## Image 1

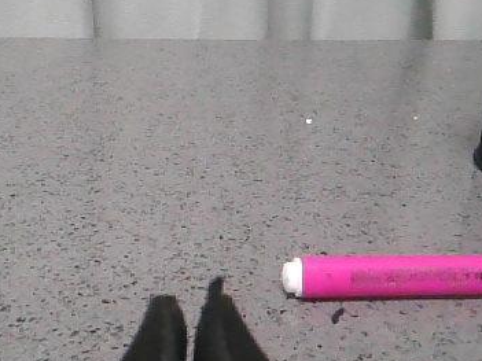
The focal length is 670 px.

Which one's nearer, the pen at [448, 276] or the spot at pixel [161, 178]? The pen at [448, 276]
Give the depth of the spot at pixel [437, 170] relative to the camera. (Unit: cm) About 38.1 centimetres
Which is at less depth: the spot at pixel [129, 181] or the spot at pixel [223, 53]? The spot at pixel [129, 181]
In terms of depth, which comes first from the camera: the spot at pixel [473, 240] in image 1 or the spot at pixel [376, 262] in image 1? The spot at pixel [376, 262] in image 1
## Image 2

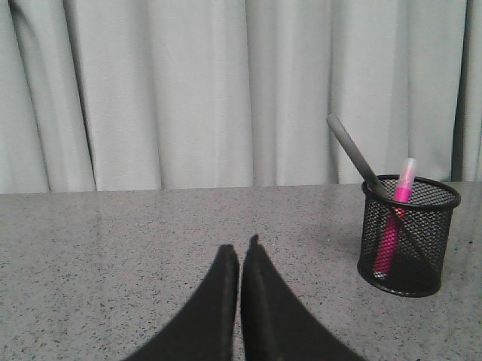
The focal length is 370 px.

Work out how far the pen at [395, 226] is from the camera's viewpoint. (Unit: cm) About 34.9 centimetres
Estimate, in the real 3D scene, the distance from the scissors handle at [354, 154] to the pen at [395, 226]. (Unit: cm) About 7.8 centimetres
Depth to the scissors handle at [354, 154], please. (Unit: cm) About 34.8 centimetres
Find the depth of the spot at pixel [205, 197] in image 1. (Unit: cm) About 34.0 centimetres
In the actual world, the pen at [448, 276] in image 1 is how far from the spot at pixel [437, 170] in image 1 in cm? About 12.1 centimetres
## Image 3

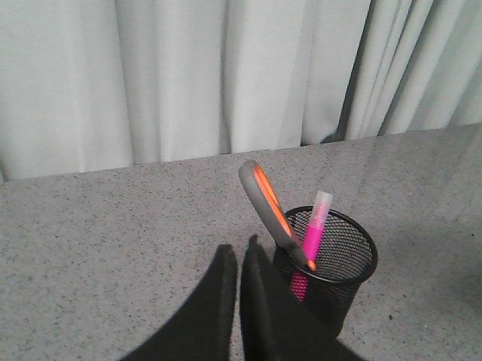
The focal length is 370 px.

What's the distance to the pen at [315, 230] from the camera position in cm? About 34.0 centimetres
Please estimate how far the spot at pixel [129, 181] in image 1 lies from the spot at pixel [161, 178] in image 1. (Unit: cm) About 1.7 centimetres
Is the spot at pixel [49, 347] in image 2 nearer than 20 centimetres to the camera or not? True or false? False
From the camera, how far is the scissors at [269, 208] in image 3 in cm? About 26.8 centimetres
